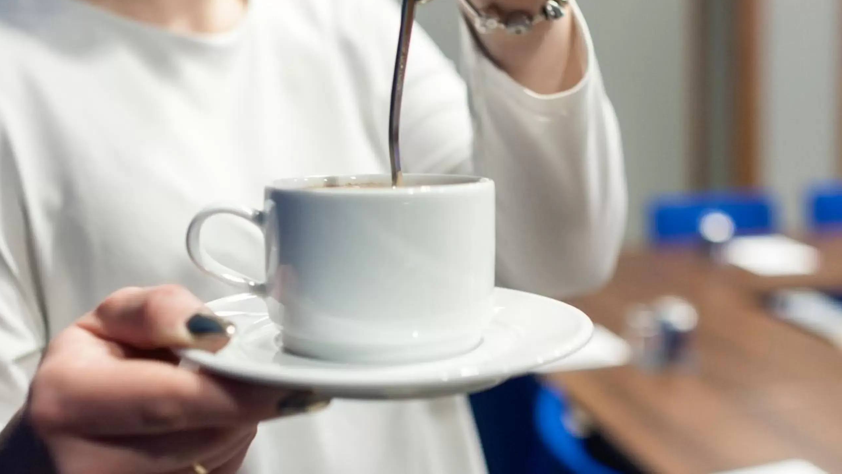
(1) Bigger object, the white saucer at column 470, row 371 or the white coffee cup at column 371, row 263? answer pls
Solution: the white saucer
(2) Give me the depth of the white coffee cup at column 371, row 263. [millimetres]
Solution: Around 405 mm.
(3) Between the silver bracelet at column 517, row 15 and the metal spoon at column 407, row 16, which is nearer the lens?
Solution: Going with the metal spoon.
